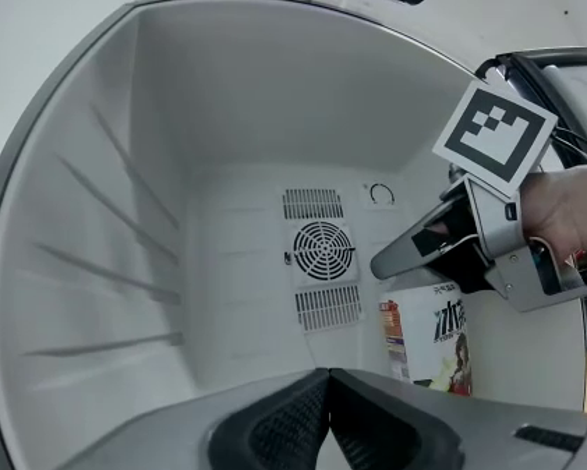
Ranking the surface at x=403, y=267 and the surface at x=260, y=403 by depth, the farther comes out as the surface at x=403, y=267.
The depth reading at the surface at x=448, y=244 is 0.13 meters.
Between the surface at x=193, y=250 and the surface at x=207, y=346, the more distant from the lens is the surface at x=193, y=250.
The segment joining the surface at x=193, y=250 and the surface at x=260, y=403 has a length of 0.22 meters.
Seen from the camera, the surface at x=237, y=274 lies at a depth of 0.25 meters.
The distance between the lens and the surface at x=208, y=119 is 0.23 meters.
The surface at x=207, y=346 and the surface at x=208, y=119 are 0.25 meters apart.
